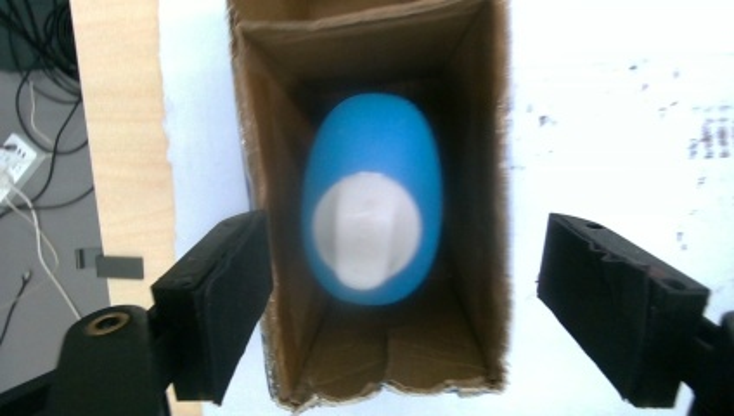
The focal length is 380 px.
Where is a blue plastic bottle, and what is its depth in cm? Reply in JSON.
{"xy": [373, 198], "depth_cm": 11.1}
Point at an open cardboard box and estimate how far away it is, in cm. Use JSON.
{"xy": [489, 174], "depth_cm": 14.9}
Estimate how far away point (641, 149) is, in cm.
29.2
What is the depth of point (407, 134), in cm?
14.0
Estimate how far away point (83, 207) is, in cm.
90.5
